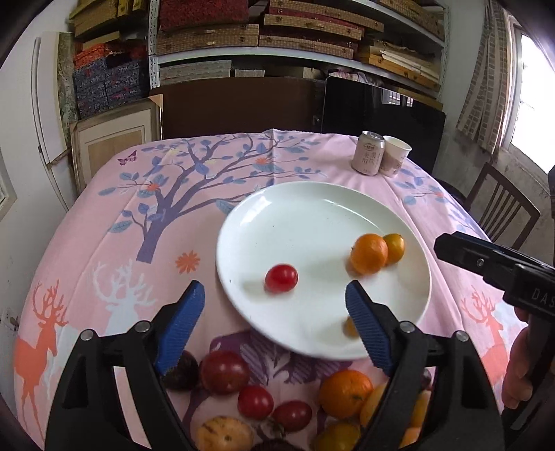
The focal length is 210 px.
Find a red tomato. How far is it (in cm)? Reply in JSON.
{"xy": [281, 278], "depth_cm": 20.0}
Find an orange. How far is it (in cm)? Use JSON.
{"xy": [345, 393], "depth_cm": 11.7}
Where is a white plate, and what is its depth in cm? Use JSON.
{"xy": [278, 194], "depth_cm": 30.3}
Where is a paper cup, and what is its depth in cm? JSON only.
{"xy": [395, 156], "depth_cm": 40.6}
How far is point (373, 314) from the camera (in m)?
0.082
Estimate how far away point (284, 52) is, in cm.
83.4
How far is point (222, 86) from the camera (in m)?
0.899
